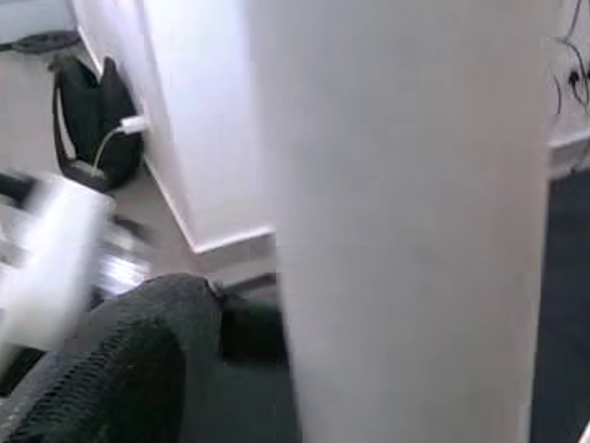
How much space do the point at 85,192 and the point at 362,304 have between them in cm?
13.2

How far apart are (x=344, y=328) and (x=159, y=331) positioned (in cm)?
2.6

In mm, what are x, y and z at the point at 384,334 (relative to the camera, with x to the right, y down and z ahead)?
(12, 16, 92)

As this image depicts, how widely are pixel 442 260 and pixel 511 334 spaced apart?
14 mm

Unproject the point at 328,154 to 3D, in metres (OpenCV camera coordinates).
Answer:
(0.004, -0.008, 0.082)

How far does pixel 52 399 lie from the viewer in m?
0.072

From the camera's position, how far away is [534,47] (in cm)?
7.5

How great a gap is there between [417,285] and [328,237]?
0.014 metres

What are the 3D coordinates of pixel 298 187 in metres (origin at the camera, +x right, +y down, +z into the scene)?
(0.000, -0.005, 0.090)

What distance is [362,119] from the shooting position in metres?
0.078

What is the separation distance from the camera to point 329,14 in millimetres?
74

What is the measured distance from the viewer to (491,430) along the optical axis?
91mm

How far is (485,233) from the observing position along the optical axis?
0.273 ft

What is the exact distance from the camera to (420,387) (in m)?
0.092

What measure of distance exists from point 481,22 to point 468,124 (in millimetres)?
12

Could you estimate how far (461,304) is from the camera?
85 millimetres

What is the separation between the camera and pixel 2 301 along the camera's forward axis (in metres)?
0.187
